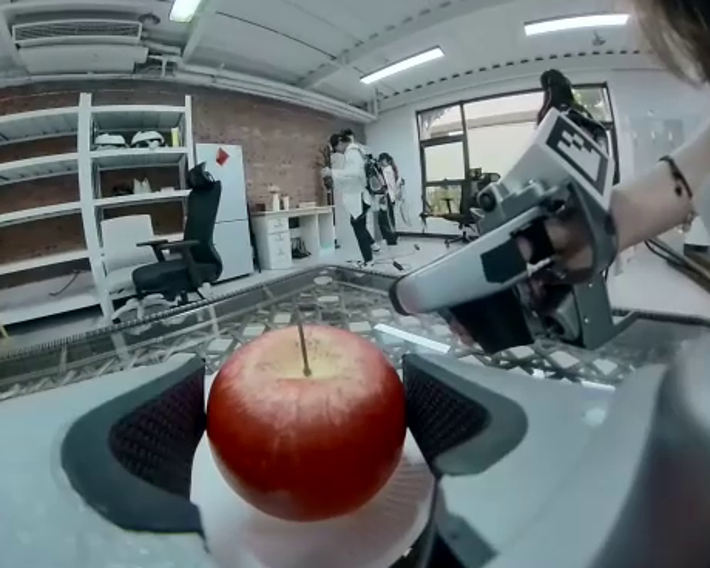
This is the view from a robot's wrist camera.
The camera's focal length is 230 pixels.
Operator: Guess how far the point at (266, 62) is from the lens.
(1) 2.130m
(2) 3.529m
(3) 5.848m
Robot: (1) 2.130m
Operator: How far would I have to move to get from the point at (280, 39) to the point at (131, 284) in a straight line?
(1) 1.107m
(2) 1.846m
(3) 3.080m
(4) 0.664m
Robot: (3) 3.080m
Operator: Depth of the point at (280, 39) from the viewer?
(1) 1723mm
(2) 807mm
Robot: (1) 1723mm
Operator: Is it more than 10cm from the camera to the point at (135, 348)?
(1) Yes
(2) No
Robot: (1) Yes
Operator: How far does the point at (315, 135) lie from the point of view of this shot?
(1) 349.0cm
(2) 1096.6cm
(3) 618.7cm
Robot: (1) 349.0cm
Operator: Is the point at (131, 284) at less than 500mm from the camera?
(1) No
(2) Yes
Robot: (1) No
